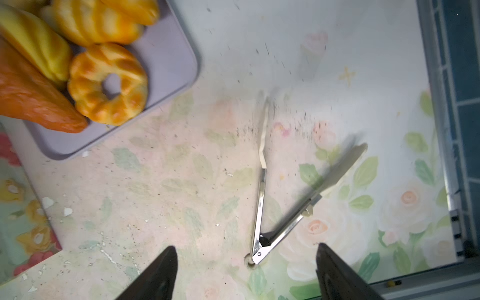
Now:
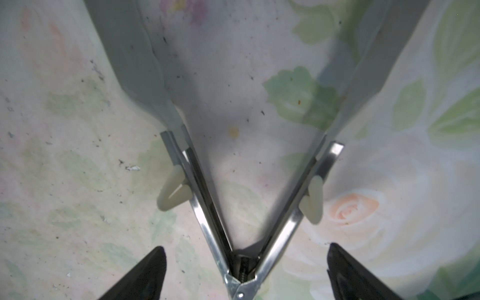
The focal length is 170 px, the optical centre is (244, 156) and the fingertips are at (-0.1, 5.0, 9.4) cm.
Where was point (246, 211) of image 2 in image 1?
[272, 213]
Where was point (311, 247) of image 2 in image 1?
[295, 242]
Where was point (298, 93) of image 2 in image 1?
[310, 173]
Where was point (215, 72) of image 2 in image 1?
[283, 153]
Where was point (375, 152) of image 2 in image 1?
[330, 205]
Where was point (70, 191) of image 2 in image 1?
[188, 172]
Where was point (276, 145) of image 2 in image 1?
[296, 189]
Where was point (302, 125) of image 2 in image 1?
[307, 185]
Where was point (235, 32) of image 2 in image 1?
[295, 144]
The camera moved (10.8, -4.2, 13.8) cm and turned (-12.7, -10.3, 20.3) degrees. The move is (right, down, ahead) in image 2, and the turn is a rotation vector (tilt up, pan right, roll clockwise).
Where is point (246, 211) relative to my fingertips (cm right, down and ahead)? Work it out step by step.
Same point in image 1: (272, 213)
Lens distortion: small
With the camera's turn undone = (272, 213) rotated by (12.7, 10.3, -20.3) degrees = (314, 157)
Parallax in x = 314 - 246 = 68 px
Pixels from centre = 314 - 244 = 70 px
Depth = (focal length * move right - pixels from centre * move ahead) / parallax = (170 * 10.8 - 70 * 13.8) / 68 = (1836 - 966) / 68 = 870 / 68 = 12.8 cm
Right of the camera ≈ 0.1 cm
Down from the camera ≈ 3.9 cm
Offset = (right, down, depth) - fingertips = (0.1, 3.9, 12.8) - (-0.1, 5.0, 9.4) = (0.2, -1.1, 3.4) cm
Between the fingers? no
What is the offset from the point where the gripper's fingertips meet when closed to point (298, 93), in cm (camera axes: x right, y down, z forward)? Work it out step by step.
Same point in image 1: (310, 173)
Lens distortion: small
With the camera's turn undone = (310, 173) rotated by (12.7, 10.3, -20.3) degrees = (344, 103)
Parallax in x = 344 - 298 = 46 px
Pixels from centre = 344 - 244 = 100 px
Depth = (focal length * move right - pixels from centre * move ahead) / parallax = (170 * 10.8 - 100 * 13.8) / 46 = (1836 - 1380) / 46 = 456 / 46 = 9.9 cm
Right of the camera ≈ 3.2 cm
Down from the camera ≈ -3.5 cm
Offset = (right, down, depth) - fingertips = (3.2, -3.5, 9.9) - (-0.1, 5.0, 9.4) = (3.3, -8.5, 0.5) cm
Between the fingers? no
